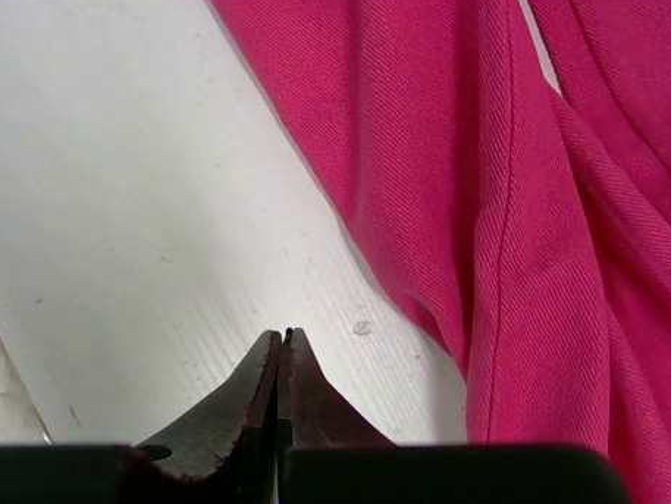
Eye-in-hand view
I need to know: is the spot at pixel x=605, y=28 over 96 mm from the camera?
Yep.
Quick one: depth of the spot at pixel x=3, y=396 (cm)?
27.3 cm.
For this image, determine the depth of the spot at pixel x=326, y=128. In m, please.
0.239 m.
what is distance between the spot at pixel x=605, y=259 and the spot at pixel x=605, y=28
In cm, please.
9.0 cm.
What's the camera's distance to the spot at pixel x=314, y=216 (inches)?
10.0 in.
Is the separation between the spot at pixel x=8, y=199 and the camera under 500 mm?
Yep.
